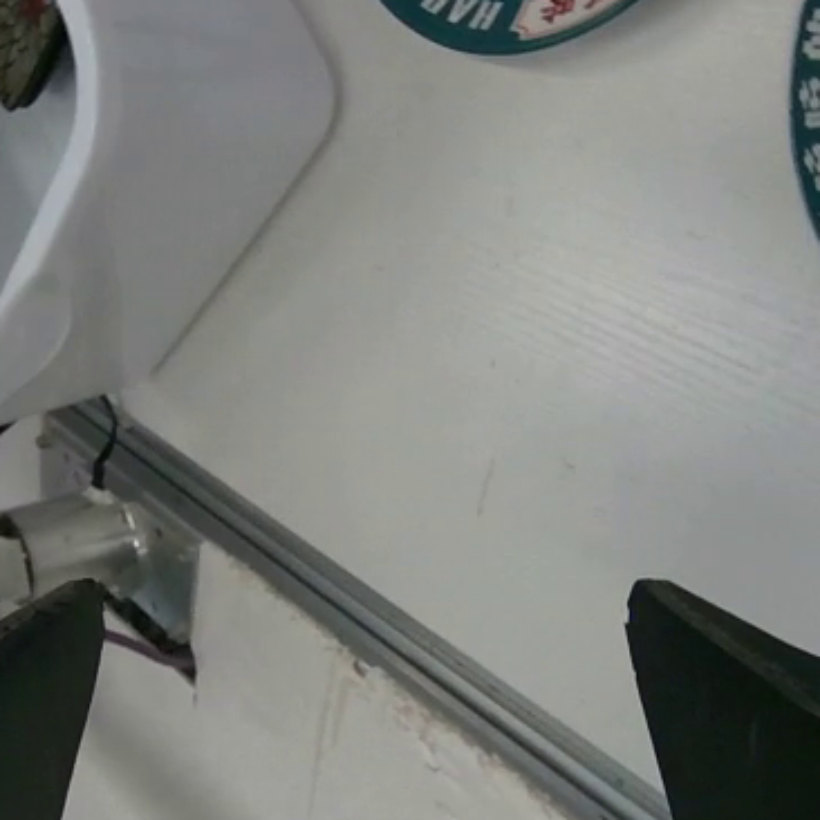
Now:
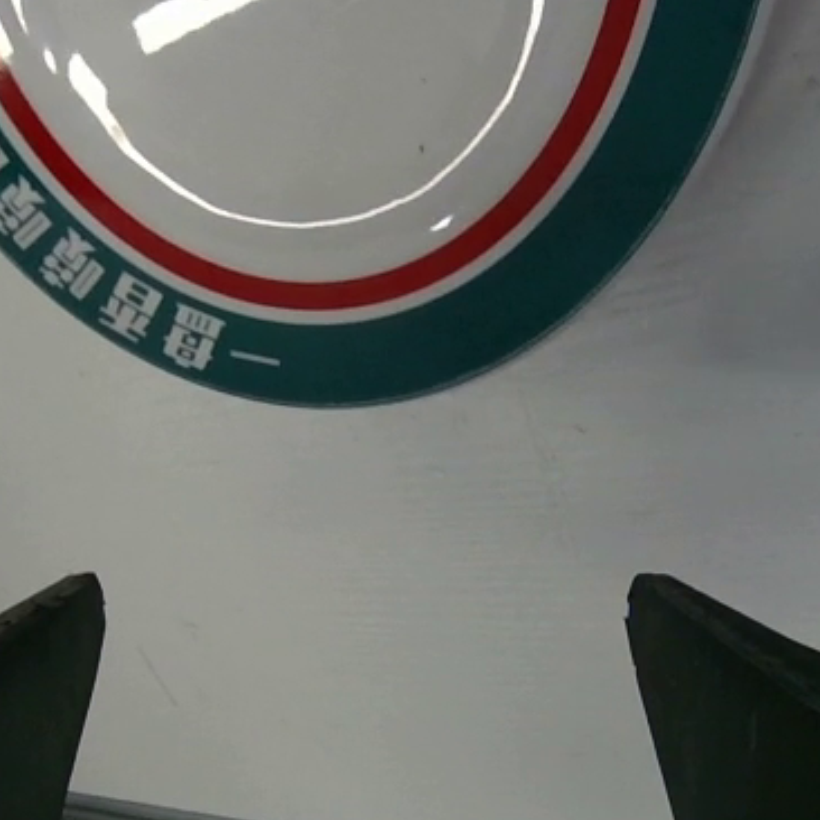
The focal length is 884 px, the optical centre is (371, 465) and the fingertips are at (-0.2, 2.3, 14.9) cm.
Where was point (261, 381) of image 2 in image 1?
out of view
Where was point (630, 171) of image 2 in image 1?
out of view
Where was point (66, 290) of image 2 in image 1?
[812, 176]
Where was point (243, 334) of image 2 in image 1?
out of view
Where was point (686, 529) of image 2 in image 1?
out of view
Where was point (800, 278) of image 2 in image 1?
out of view
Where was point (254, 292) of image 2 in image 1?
out of view
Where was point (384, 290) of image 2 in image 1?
out of view
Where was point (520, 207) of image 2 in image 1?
out of view
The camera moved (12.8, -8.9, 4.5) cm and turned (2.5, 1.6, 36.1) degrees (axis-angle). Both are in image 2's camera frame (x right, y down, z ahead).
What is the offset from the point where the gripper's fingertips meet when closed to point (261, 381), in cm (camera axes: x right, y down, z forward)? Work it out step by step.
Same point in image 1: out of view, so can't triangulate
Estimated depth ≈ 21.0 cm
Right of the camera = (x - centre x) · depth / focal length = (261 - 371) · 21.0 / 884 = -2.6 cm
Down from the camera = (y - centre y) · depth / focal length = (381 - 465) · 21.0 / 884 = -2.0 cm
From the fingertips = (right, down, depth) - fingertips = (-2.6, -2.0, 21.0) - (-0.2, 2.3, 14.9) = (-2.4, -4.3, 6.1) cm
Between the fingers? no
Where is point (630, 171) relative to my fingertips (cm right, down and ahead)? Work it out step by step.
Same point in image 1: out of view, so can't triangulate
Estimated depth ≈ 15.6 cm
Right of the camera = (x - centre x) · depth / focal length = (630 - 371) · 15.6 / 884 = 4.6 cm
Down from the camera = (y - centre y) · depth / focal length = (171 - 465) · 15.6 / 884 = -5.2 cm
From the fingertips = (right, down, depth) - fingertips = (4.6, -5.2, 15.6) - (-0.2, 2.3, 14.9) = (4.8, -7.5, 0.7) cm
Between the fingers? no
